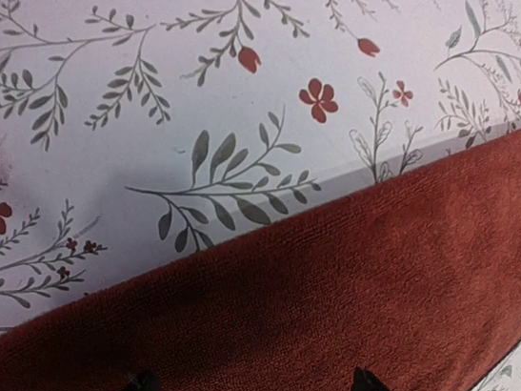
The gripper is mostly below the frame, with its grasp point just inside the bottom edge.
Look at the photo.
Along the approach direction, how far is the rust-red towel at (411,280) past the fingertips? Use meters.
Approx. 0.045 meters.
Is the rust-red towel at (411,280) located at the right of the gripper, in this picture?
yes
